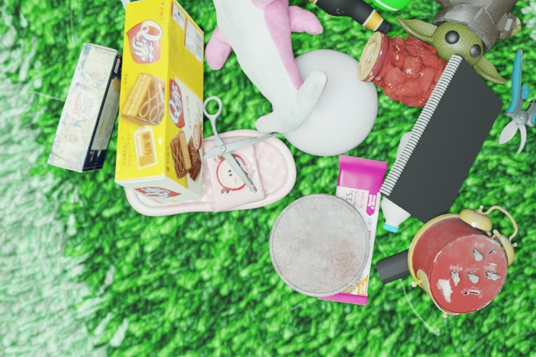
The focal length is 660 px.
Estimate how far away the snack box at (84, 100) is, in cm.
81.0
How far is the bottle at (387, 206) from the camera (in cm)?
91.0
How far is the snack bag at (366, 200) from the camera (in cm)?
90.8
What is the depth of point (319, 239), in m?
0.852
